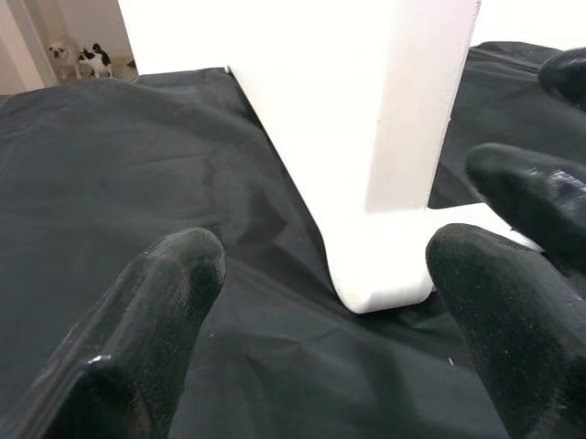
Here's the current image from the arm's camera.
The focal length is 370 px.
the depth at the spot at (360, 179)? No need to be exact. 7 in
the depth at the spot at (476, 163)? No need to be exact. 5 in
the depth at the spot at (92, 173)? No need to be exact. 13 in
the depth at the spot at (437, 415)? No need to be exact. 7 in
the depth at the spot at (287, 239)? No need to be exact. 11 in
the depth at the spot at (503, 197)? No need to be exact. 5 in
